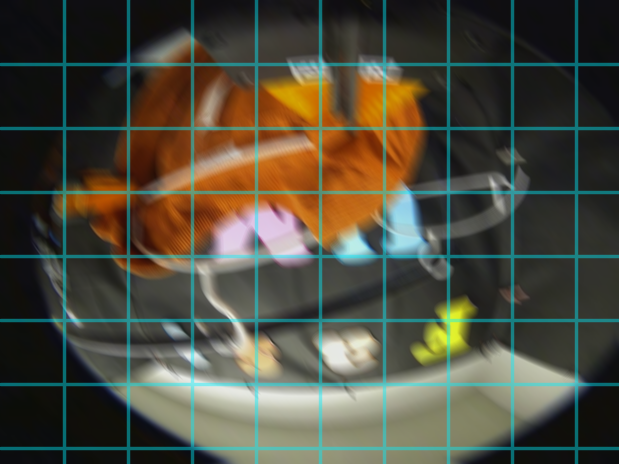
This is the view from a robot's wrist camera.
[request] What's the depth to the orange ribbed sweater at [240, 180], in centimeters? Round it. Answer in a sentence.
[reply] The orange ribbed sweater at [240, 180] is at a depth of 18 cm.
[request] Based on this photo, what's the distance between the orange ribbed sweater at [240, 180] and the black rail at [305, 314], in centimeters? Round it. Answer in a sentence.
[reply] The segment joining the orange ribbed sweater at [240, 180] and the black rail at [305, 314] has a length of 17 cm.
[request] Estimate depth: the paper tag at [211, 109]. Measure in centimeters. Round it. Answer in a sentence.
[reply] Looking through the camera, the paper tag at [211, 109] is about 18 cm away.
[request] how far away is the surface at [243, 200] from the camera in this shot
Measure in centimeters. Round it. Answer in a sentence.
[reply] In this image, the depth of the surface at [243, 200] is roughly 20 cm.
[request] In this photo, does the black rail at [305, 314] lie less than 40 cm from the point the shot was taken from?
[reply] Yes.
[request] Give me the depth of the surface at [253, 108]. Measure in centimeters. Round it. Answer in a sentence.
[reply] The surface at [253, 108] sits 17 cm from the camera.
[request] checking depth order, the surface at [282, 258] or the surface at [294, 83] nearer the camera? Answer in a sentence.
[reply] Between the surface at [282, 258] and the surface at [294, 83], the one that comes first in depth is the surface at [294, 83].
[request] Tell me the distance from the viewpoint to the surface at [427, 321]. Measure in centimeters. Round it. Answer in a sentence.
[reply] The surface at [427, 321] lies at roughly 68 cm from the camera.
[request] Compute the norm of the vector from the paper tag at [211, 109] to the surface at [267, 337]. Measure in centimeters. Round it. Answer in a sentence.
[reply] The Euclidean distance from the paper tag at [211, 109] to the surface at [267, 337] measures 87 cm.
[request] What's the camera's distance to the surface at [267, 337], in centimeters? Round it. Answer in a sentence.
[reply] Looking through the camera, the surface at [267, 337] is about 75 cm away.
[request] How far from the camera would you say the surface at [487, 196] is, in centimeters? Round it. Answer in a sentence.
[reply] The distance between the lens and the surface at [487, 196] is 64 cm.
